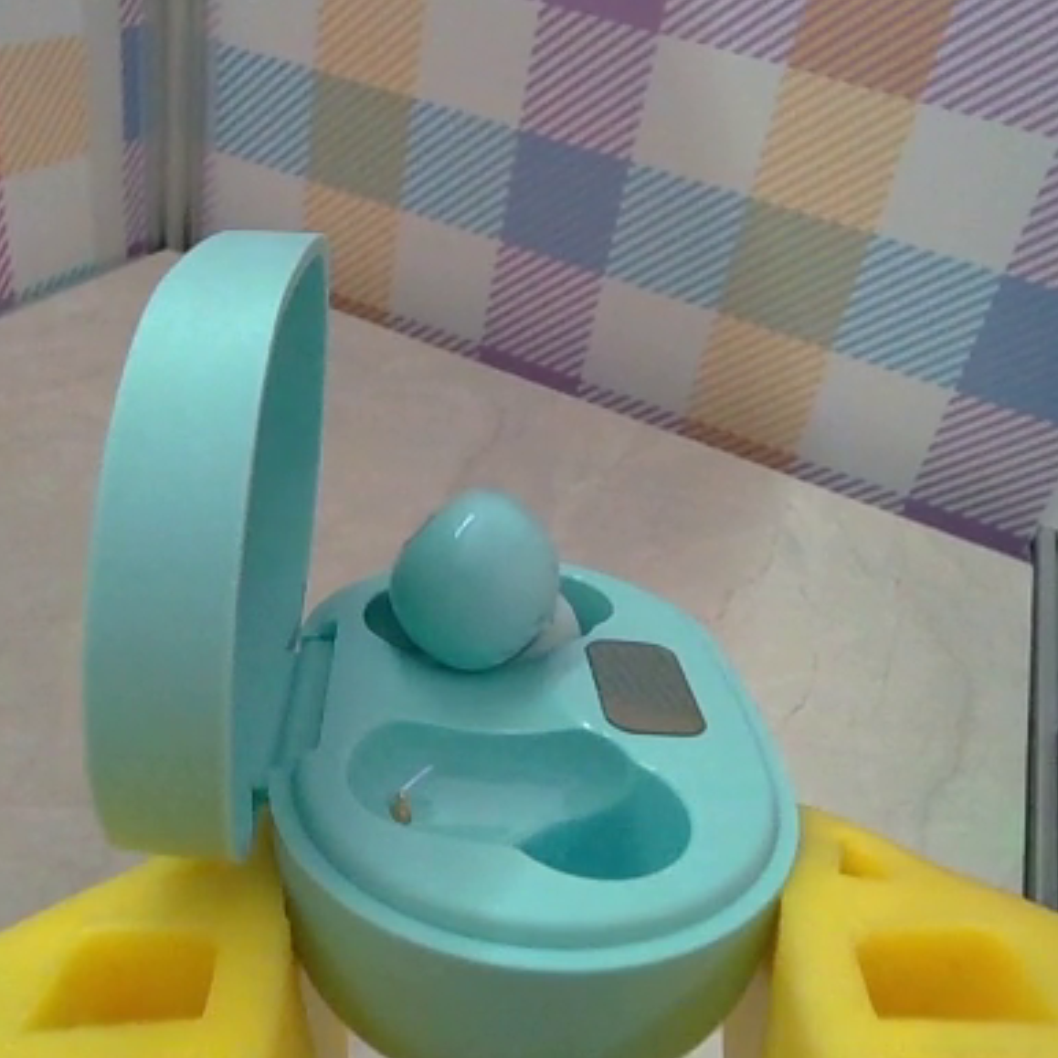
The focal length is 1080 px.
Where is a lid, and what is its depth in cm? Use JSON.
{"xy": [204, 511], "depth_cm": 5.7}
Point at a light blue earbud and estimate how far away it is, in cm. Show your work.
Pixel: (478, 574)
Endpoints: (417, 644), (539, 522)
Size in pixels = √((539 − 417)² + (644 − 522)²) = 173 px
Actual size ≈ 1.4 cm
Distance from the camera = focal length × actual size / size in pixels = 1080 × 1.4 / 173 = 8.7 cm
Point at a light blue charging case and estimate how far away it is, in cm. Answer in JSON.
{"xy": [467, 894], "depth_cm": 6.5}
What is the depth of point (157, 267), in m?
0.86
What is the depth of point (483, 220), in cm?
83.4
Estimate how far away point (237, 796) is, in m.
0.07
